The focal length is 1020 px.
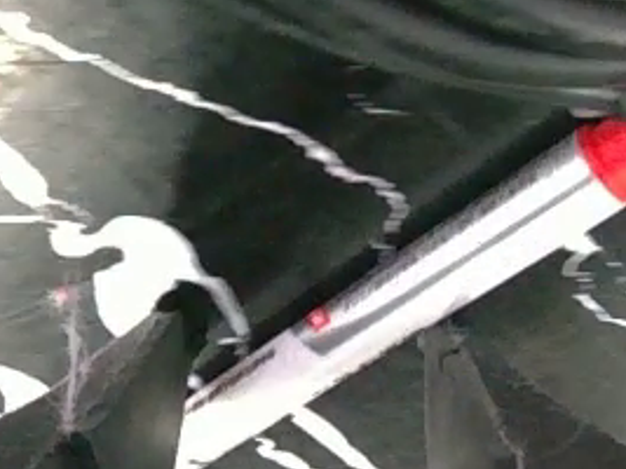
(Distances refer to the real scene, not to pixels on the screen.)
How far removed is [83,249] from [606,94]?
0.074 metres

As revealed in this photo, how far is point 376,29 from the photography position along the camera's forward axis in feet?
0.308

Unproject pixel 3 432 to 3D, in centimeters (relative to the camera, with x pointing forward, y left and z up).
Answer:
(9.8, 2.9, -1.9)

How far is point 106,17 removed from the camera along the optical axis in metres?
0.116

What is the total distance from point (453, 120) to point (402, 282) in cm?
2.5

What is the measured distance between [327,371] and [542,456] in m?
0.062

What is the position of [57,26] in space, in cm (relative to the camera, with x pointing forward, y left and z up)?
(11.7, 2.9, 2.4)

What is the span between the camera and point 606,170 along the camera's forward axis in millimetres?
119

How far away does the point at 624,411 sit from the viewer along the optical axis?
164 mm

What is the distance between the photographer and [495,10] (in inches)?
3.54

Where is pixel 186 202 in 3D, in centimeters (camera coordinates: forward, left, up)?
(13.5, 1.7, 0.4)

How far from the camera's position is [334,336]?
0.145 meters

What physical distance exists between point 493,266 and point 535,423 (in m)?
0.036

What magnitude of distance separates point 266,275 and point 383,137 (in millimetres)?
29

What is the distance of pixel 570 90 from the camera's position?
10.3 centimetres

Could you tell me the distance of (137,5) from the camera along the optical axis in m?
0.115

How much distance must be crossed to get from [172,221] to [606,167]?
57 millimetres

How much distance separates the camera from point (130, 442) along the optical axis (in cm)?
10.8
